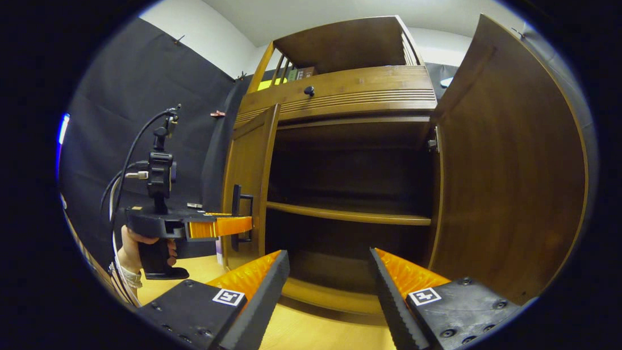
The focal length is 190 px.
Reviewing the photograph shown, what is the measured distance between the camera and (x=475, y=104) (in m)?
0.122

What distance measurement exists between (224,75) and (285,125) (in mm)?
1127

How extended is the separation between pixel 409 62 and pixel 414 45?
20.4 centimetres

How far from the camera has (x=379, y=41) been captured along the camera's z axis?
52.4 cm

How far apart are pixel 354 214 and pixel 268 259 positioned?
236mm

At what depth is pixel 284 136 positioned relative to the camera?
1.787ft

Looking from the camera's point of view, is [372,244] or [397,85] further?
[372,244]

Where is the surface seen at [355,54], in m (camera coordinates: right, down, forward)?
(0.188, -0.625, 0.642)

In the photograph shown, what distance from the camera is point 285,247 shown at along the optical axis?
0.799 metres

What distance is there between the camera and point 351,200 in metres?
0.692

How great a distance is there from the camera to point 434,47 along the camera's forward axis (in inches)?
34.87

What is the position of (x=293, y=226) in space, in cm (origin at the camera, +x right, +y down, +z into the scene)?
(-8.4, 26.7, 80.3)

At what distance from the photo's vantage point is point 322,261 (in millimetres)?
674

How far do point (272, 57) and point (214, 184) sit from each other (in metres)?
1.437

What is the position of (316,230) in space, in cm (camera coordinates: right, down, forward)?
(1.9, 27.2, 75.6)

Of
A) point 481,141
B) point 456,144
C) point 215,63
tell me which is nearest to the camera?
point 481,141

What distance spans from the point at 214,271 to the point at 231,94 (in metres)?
1.310

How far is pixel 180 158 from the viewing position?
2.921ft

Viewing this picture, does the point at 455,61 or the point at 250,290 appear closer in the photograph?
the point at 250,290

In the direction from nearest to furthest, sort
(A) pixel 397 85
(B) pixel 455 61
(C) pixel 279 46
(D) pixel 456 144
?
(D) pixel 456 144 → (A) pixel 397 85 → (C) pixel 279 46 → (B) pixel 455 61

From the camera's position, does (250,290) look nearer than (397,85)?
Yes

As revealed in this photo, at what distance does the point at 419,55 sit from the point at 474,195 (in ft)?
1.362

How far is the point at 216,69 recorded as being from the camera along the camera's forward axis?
3.275 feet
